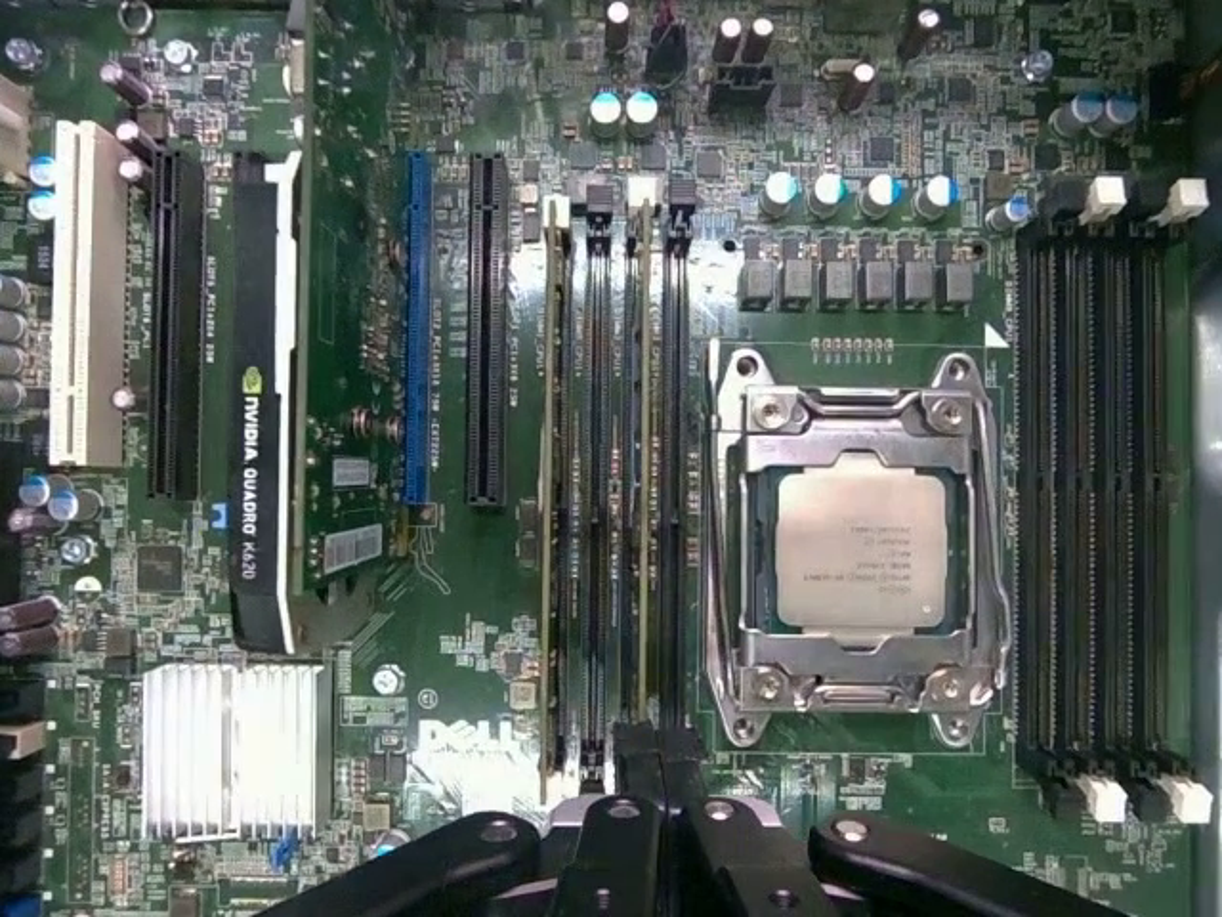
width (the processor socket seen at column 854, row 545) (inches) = 1.7
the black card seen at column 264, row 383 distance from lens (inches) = 5.1
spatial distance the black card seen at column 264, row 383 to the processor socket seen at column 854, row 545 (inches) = 5.5
